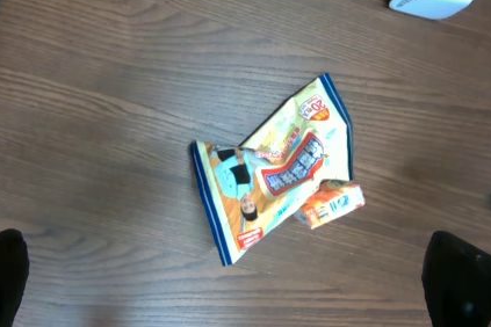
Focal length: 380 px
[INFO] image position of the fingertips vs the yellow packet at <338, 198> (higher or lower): Lower
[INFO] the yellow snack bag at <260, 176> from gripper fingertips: 33 centimeters
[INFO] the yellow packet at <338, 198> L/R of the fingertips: Right
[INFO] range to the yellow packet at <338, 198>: 43 centimeters
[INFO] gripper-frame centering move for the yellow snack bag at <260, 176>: 4 centimeters to the right; 17 centimeters down
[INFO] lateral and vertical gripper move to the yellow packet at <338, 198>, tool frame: 13 centimeters to the right; 20 centimeters down
